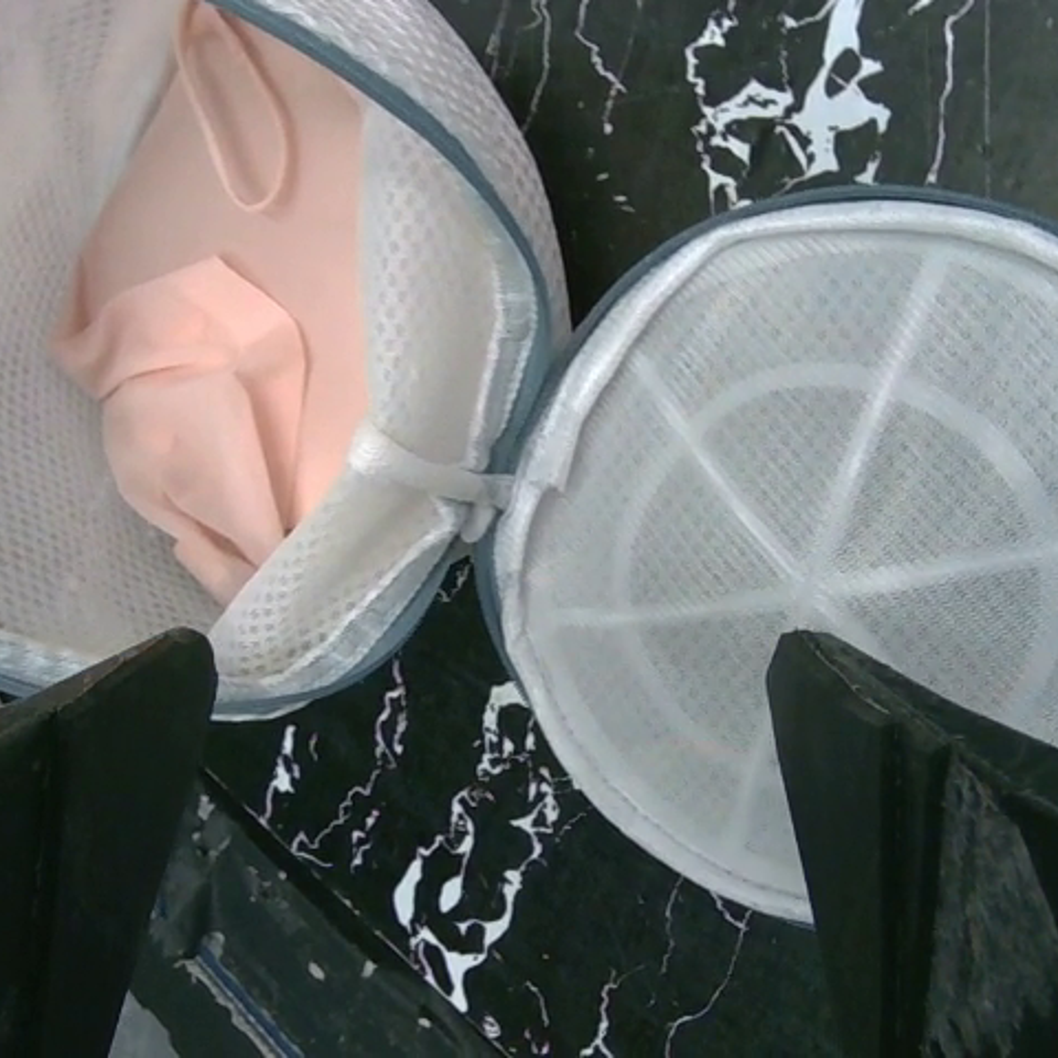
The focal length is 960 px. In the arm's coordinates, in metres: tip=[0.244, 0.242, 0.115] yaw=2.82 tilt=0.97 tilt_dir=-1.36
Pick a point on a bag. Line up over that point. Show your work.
Bag: at (887, 430)
Going straight down, the gripper lands at: (694, 594)
Error right in the picture ≈ 0.039 m
Error up in the picture ≈ 0.034 m
Picture right, in the arm's axes = (cos(yaw), sin(yaw)) = (cos(2.82), sin(2.82)) = (-0.949, 0.316)
Picture up, in the arm's axes = (-sin(yaw), cos(yaw)) = (-0.316, -0.949)
Move = error right · picture right + error up · picture up = 0.039 · (-0.949, 0.316) + 0.034 · (-0.316, -0.949) = (-0.048, -0.020) m
New position = tip + move = (0.244, 0.242) + (-0.048, -0.020) = (0.196, 0.222) m
Length of the move = √((-0.048)² + (-0.020)²) = 0.052 m
Already lined up (within 0.02 m)? 0.052 ≥ 0.02, so no
